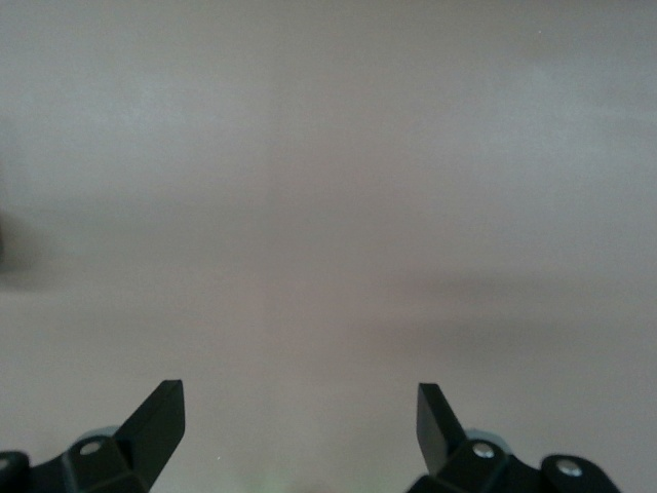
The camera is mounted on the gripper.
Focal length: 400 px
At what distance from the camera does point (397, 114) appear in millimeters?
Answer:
540 mm
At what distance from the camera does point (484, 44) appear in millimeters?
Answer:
526 mm
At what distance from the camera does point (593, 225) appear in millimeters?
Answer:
573 mm
